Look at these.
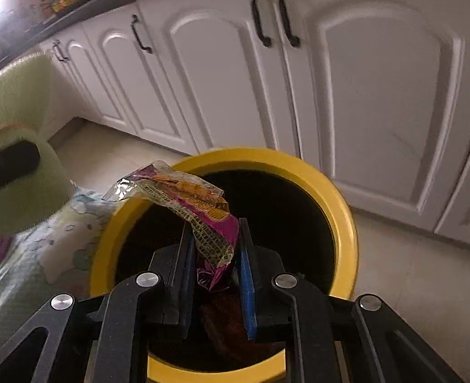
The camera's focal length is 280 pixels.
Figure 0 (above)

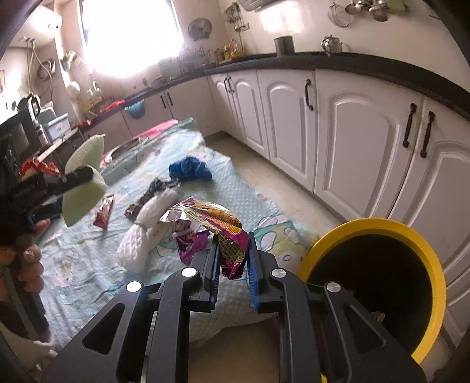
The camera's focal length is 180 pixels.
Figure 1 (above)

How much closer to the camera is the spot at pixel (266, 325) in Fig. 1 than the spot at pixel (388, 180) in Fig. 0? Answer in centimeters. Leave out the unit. 35.9
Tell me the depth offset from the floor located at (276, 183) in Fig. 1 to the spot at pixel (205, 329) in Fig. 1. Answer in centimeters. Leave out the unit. -96.9
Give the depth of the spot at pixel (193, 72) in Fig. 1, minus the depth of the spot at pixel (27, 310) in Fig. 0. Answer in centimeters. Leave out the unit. 133.6
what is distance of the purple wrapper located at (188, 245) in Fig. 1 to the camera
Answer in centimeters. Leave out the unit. 20.1
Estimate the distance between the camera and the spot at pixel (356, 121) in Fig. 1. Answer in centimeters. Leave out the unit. 43.9
